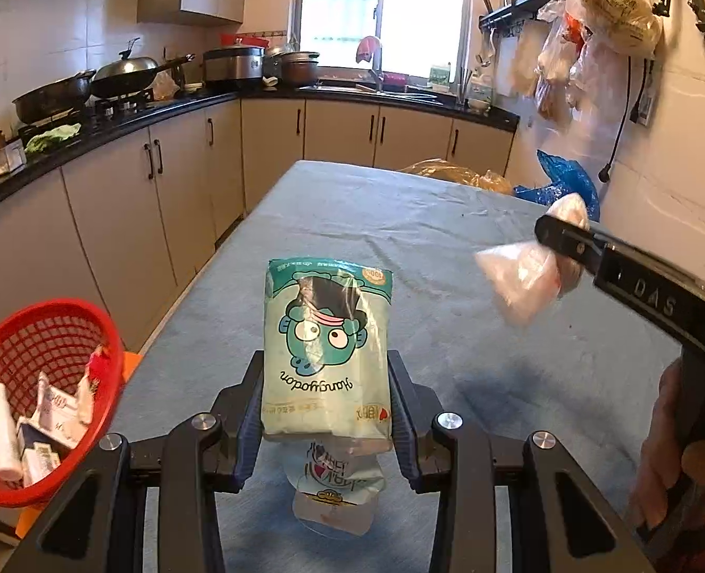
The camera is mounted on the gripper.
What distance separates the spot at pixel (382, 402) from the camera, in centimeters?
About 9.6 cm from the camera.

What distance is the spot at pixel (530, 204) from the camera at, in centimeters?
Its depth is about 56.1 cm.

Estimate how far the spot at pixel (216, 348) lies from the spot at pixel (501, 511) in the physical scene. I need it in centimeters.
About 21.9 cm apart.

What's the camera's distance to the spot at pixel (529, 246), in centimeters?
Its depth is about 15.9 cm.

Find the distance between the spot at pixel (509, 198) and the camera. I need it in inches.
Its depth is about 22.3 in.

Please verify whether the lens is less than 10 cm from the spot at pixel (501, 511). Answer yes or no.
No

